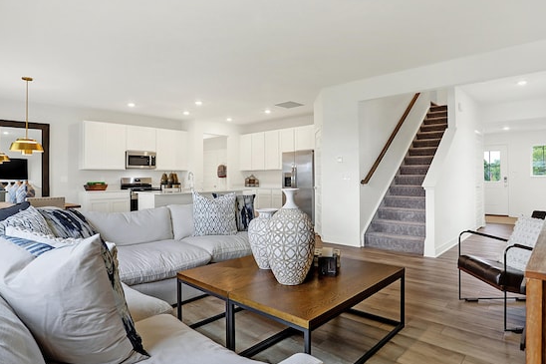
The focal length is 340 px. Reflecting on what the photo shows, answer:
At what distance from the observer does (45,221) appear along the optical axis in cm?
230

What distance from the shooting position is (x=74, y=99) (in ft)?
19.4

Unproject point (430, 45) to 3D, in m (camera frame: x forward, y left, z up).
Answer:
(3.53, -1.69, 1.46)

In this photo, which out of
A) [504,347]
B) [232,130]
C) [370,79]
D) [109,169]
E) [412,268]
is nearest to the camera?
[504,347]

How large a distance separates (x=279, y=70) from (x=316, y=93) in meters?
1.38

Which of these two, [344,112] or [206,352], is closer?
[206,352]

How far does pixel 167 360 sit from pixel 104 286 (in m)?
0.36

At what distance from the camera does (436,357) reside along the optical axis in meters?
2.01

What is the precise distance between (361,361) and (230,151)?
7.10m

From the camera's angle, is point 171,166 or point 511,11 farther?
point 171,166

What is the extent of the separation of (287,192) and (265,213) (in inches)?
10.9

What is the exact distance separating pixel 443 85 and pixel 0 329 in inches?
177

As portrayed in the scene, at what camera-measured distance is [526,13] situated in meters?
2.82

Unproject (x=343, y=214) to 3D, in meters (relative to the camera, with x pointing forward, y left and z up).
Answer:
(5.20, -1.09, -0.51)

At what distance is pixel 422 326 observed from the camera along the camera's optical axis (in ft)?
7.94

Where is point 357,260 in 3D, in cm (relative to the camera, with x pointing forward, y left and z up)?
(257, -64, -60)

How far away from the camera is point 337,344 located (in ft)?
7.19

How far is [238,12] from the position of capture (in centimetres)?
287

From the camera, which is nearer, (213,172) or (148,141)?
(148,141)

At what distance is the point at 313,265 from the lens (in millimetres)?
2334

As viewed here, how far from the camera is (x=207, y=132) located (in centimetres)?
819

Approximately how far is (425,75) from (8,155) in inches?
271

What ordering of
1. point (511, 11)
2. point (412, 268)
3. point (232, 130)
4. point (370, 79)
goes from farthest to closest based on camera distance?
point (232, 130)
point (370, 79)
point (412, 268)
point (511, 11)
